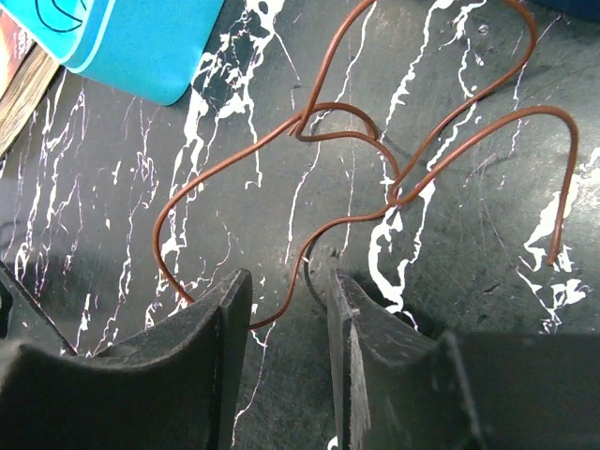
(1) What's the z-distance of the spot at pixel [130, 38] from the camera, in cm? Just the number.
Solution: 19.8
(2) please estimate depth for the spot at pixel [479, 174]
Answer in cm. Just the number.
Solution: 13.0
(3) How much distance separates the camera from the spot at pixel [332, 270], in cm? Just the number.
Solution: 15.1
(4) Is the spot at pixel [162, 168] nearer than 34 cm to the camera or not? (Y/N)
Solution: Y
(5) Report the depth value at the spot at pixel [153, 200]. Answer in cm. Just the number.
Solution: 24.5
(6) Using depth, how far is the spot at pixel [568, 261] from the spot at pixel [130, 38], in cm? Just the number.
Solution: 20.6
